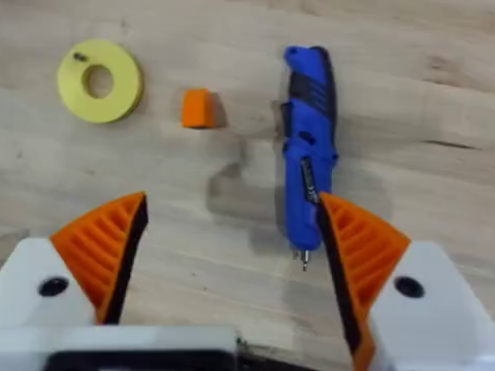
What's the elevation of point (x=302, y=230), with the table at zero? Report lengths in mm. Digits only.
42

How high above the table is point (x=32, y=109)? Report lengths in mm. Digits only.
0

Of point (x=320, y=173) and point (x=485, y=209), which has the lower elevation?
point (x=485, y=209)

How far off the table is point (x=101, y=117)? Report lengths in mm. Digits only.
16

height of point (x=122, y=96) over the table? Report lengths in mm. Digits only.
16

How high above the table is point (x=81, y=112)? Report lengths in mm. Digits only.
16

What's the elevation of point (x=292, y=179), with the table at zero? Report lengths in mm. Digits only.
37

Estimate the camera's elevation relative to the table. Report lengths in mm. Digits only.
419

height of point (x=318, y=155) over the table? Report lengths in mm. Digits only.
40

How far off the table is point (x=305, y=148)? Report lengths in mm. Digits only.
40

